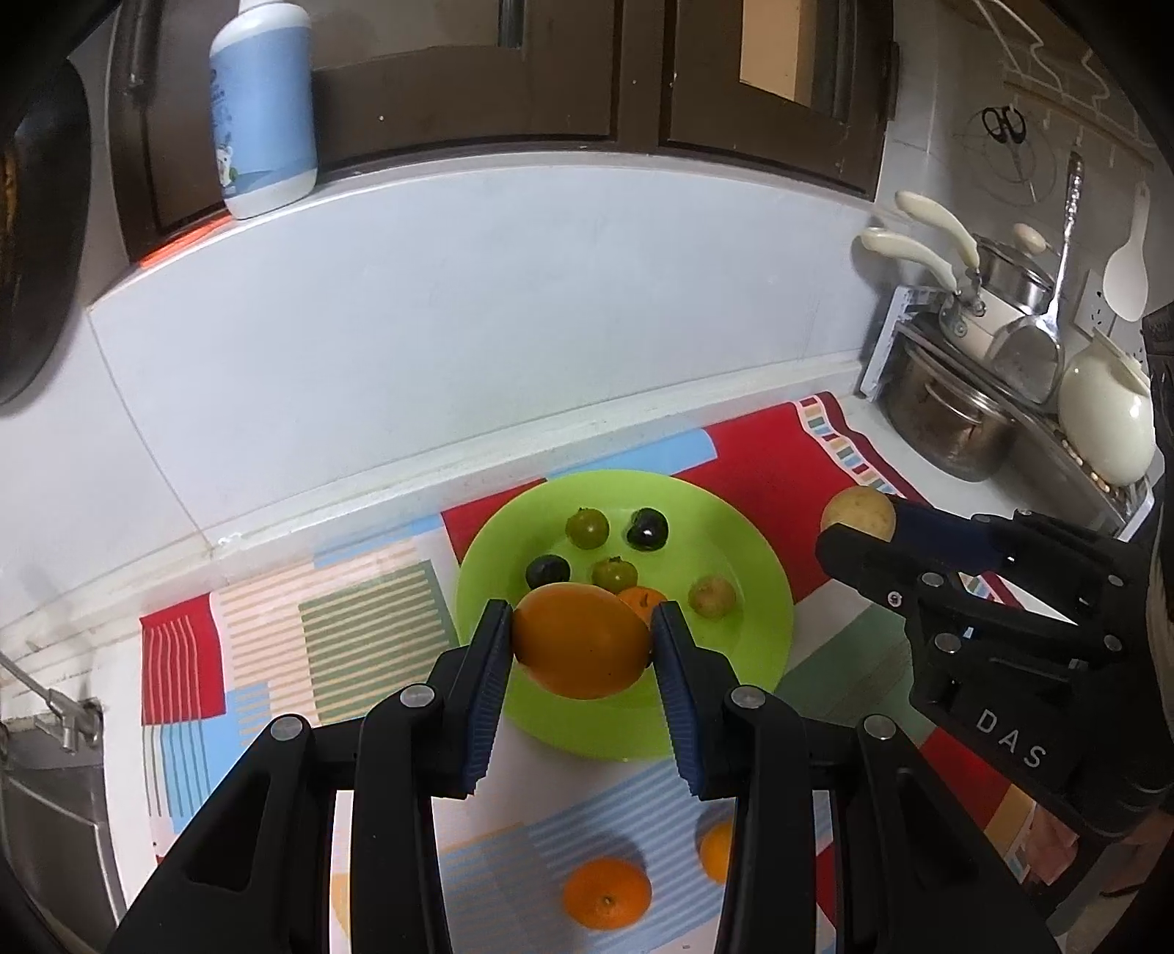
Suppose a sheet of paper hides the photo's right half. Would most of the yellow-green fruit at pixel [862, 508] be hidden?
Yes
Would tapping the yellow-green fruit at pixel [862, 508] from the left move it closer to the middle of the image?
No
